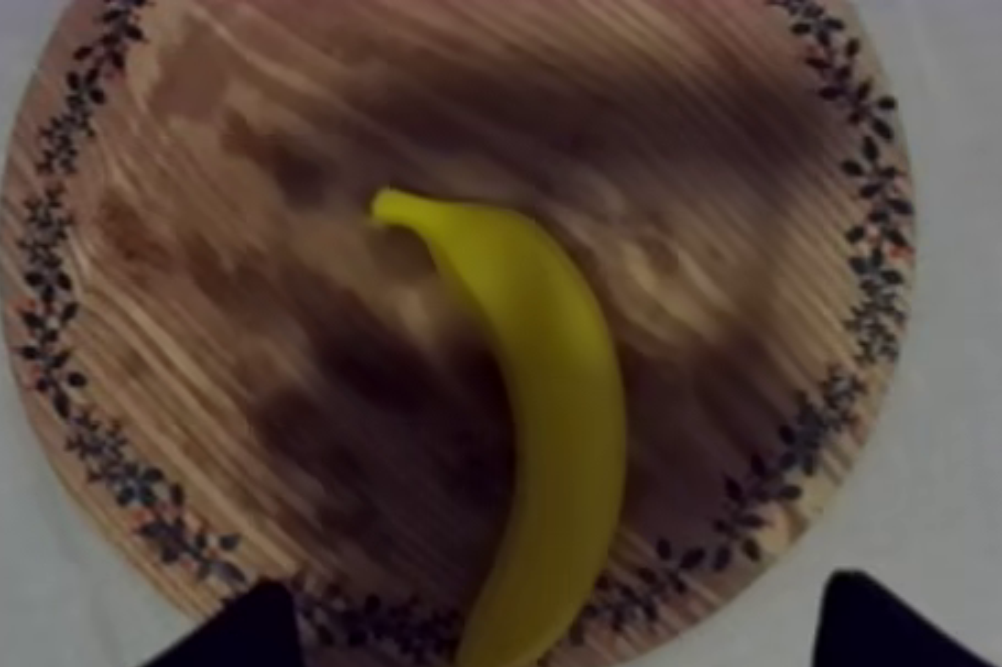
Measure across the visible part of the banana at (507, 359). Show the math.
Actual size ~ 12.6 cm
Endpoints: (480, 206), (559, 639)
Size in the image = sqrt((559 - 480)**2 + (639 - 206)**2) = 440 px
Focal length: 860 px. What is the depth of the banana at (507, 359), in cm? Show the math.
Depth = focal length * actual size / size in the image = 860 * 12.6 / 440 = 24.6 cm
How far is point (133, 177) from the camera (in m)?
0.238
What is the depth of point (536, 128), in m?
0.255
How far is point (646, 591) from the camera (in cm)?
26.4
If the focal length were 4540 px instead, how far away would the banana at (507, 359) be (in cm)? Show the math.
Depth = focal length * actual size / size in the image = 4540 * 12.6 / 440 = 130.0 cm
